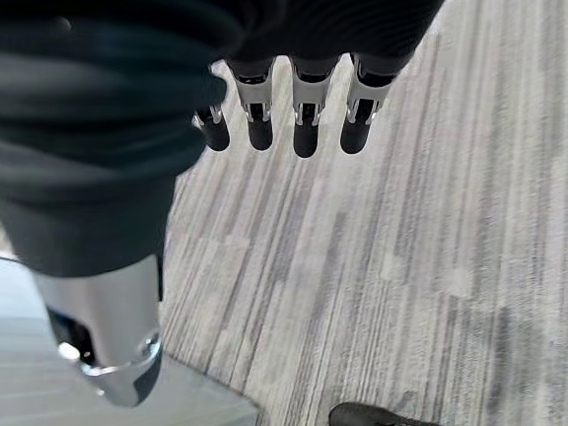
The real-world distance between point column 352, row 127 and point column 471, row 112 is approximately 53.7 centimetres.
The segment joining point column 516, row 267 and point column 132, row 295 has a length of 55.7 centimetres.
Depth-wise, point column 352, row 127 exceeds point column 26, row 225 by 10.9 centimetres.
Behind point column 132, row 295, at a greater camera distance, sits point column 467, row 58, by 55.4 centimetres.
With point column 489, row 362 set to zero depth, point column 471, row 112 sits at 13.8 centimetres.
